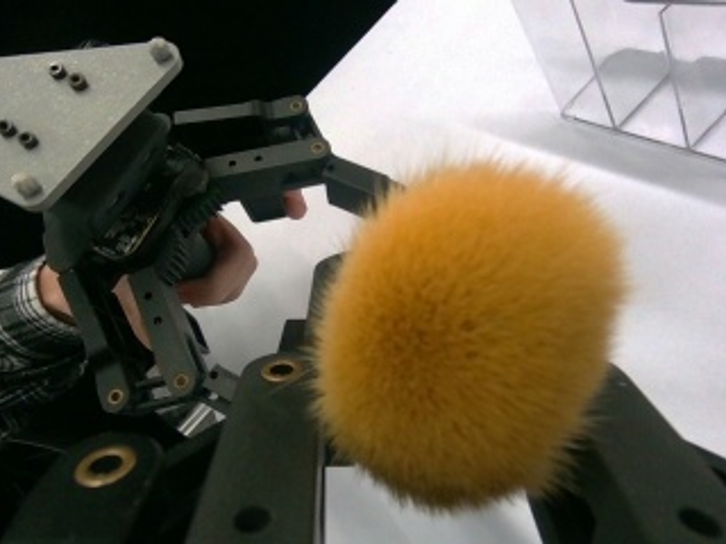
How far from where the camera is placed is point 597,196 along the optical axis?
0.846 feet

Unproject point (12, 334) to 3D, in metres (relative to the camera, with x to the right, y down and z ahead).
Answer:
(-0.187, 0.033, 0.257)

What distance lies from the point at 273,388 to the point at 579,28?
0.23m

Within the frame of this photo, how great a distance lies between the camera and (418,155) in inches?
14.37

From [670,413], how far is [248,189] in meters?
0.18

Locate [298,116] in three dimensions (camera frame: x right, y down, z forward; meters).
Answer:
(-0.026, -0.062, 0.196)

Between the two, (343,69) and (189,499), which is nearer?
(189,499)

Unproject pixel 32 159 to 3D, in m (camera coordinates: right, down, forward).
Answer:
(-0.088, -0.030, 0.129)

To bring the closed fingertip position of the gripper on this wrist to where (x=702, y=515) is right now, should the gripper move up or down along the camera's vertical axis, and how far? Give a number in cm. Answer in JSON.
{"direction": "down", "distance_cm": 1.8}

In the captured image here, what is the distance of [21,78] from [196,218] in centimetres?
7.0

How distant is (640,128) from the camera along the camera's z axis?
10.14 inches

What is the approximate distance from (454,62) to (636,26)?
217 mm

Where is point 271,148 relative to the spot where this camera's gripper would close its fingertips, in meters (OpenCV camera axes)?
(-0.042, -0.056, 0.075)

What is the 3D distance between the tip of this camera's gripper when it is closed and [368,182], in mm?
88

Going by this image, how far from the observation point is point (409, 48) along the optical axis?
0.46 metres

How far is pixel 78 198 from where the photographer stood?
0.15 metres

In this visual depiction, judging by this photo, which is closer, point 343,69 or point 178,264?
point 178,264

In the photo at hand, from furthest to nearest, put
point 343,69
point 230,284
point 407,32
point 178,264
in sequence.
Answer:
point 343,69 > point 407,32 > point 230,284 > point 178,264

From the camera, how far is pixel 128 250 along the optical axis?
6.80 inches

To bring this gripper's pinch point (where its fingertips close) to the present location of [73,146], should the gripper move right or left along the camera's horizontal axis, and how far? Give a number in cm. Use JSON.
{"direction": "left", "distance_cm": 8.5}

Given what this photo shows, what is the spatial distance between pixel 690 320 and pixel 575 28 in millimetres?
141

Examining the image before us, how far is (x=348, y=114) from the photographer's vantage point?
455 millimetres

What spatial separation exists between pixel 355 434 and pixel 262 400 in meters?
0.02

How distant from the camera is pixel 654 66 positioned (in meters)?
0.21

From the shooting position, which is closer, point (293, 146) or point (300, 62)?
point (293, 146)

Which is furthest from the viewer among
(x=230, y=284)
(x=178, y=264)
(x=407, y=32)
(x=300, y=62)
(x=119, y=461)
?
(x=300, y=62)

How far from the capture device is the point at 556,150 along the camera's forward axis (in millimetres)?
291
